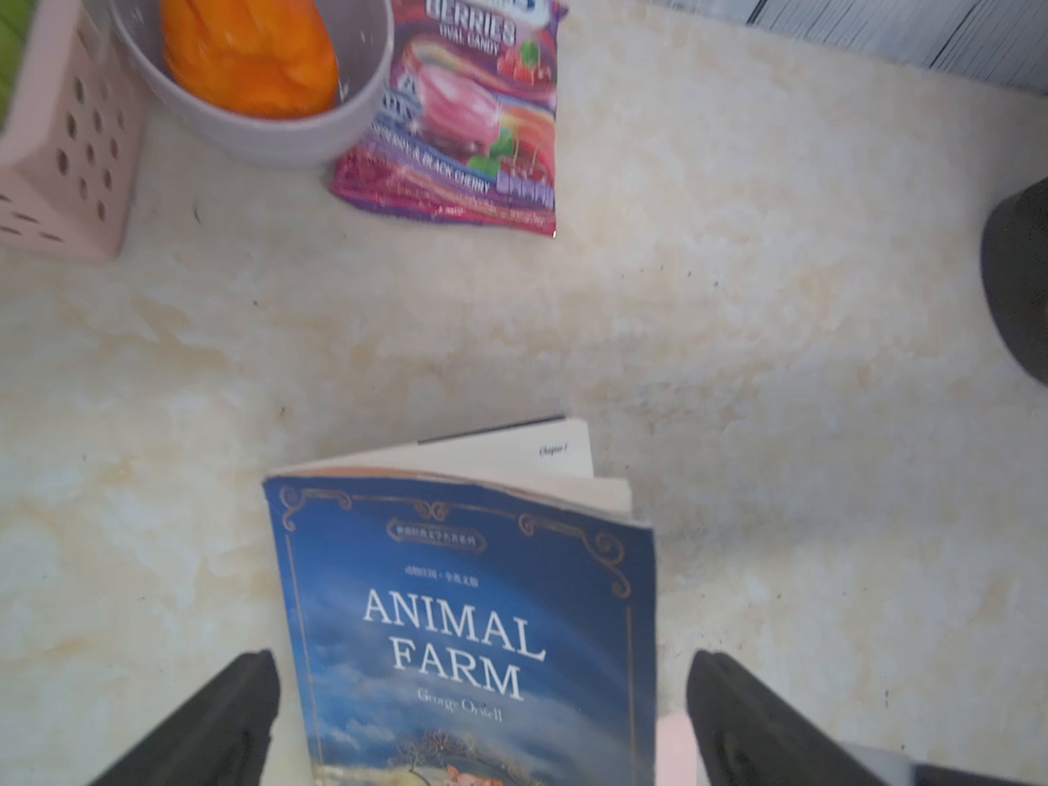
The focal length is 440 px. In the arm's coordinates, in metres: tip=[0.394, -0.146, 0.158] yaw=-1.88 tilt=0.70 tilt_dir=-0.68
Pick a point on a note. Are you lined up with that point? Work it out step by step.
Note: pixel (672, 750)
Spot straight below the gripper: (416, 596)
Error right in the image ≈ 0.169 m
Error up in the image ≈ -0.109 m
Image right, in the arm's axes = (cos(yaw), sin(yaw)) = (cos(-1.88), sin(-1.88)) = (-0.304, -0.953)
Image up, in the arm's axes = (-sin(yaw), cos(yaw)) = (0.953, -0.304)
Move = error right × image right + error up × image up = 0.169 × (-0.304, -0.953) + (-0.109) × (0.953, -0.304) = (-0.155, -0.128) m
Target = tip + move = (0.394, -0.146) + (-0.155, -0.128) = (0.239, -0.274) m
Length of the move = √((-0.155)² + (-0.128)²) = 0.201 m
Lined up (within 0.02 m)? 0.201 ≥ 0.02, so no
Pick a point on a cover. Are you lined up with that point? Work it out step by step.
Cover: pixel (466, 635)
Spot straight below the gripper: (416, 596)
Error right in the image ≈ 0.018 m
Error up in the image ≈ -0.012 m
Image right, in the arm's axes = (cos(yaw), sin(yaw)) = (cos(-1.88), sin(-1.88)) = (-0.304, -0.953)
Image up, in the arm's axes = (-sin(yaw), cos(yaw)) = (0.953, -0.304)
Move = error right × image right + error up × image up = 0.018 × (-0.304, -0.953) + (-0.012) × (0.953, -0.304) = (-0.017, -0.014) m
Target = tip + move = (0.394, -0.146) + (-0.017, -0.014) = (0.377, -0.160) m
Length of the move = √((-0.017)² + (-0.014)²) = 0.022 m
Lined up (within 0.02 m)? 0.022 ≥ 0.02, so no
